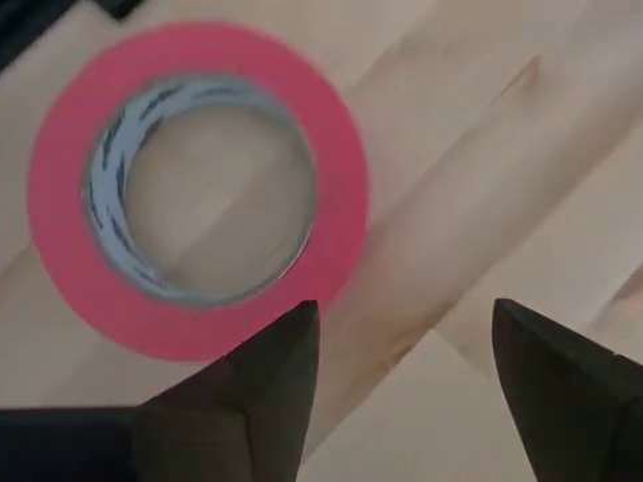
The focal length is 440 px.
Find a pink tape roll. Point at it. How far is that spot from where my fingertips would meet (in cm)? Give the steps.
Where the fingertips would meet: pixel (410, 317), depth ≈ 10.9 cm
Pink tape roll: pixel (213, 62), depth ≈ 15.0 cm
Forward = object depth - fingertip depth = 15.0 - 10.9 = 4.1 cm
Right of the fingertips ≈ -6.4 cm
Down from the fingertips ≈ -8.1 cm
Total distance = √(forward² + right² + down²) = √(4.1² + (-6.4)² + (-8.1)²) = 11.1 cm
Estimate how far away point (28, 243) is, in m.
0.166
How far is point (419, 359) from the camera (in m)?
0.172
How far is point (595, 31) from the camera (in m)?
0.182
